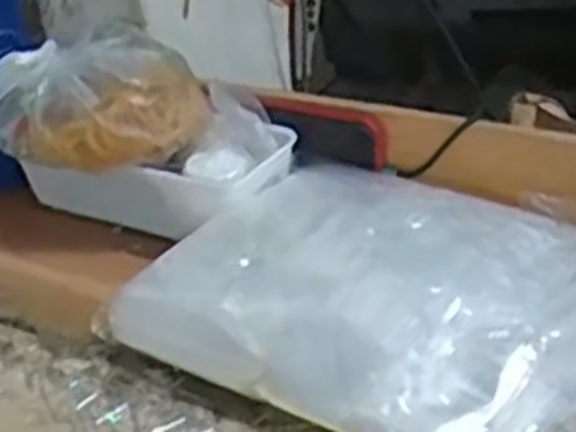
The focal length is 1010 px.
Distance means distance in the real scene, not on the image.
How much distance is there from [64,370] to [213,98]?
204mm

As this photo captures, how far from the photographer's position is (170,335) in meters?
0.579

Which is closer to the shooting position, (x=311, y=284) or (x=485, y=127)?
(x=311, y=284)

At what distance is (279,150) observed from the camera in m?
0.686

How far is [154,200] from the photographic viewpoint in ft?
2.226

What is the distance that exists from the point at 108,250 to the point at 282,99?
159 mm

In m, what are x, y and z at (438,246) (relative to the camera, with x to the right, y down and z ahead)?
(0.086, 0.017, 0.570)

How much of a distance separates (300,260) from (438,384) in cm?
12.2

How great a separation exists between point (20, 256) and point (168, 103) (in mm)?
149

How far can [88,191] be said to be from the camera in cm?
69.6

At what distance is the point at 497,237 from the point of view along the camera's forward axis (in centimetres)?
57.9

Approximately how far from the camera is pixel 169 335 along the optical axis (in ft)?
1.900

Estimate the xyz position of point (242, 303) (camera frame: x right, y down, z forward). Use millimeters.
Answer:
(-25, 50, 572)

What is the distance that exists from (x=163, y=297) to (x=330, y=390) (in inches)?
5.17

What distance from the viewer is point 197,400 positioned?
0.566 meters

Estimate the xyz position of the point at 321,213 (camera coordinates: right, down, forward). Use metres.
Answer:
(0.021, -0.002, 0.616)

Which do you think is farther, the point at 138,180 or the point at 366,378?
the point at 138,180

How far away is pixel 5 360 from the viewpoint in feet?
2.009

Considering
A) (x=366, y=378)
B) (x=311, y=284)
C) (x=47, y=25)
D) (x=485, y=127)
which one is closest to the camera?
(x=366, y=378)

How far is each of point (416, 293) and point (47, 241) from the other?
29.9cm

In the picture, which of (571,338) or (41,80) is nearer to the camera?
(571,338)

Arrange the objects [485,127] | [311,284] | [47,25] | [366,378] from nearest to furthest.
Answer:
1. [366,378]
2. [311,284]
3. [485,127]
4. [47,25]

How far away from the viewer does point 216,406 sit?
56.0 cm
